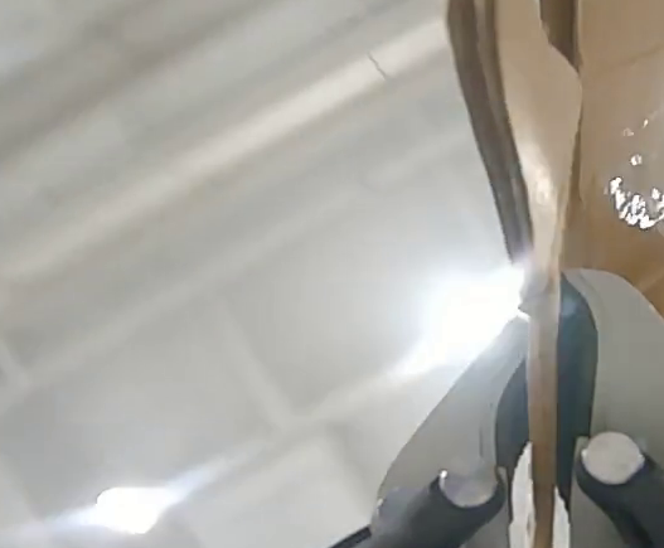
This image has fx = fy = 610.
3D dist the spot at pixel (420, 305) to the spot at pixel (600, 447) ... 14 feet.
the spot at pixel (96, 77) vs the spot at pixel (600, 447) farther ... The spot at pixel (96, 77).
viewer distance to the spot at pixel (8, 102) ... 15 feet.
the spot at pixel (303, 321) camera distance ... 15 feet.
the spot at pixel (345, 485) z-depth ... 14 feet.
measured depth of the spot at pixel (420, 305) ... 14 feet.
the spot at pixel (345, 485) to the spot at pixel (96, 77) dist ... 11 feet.
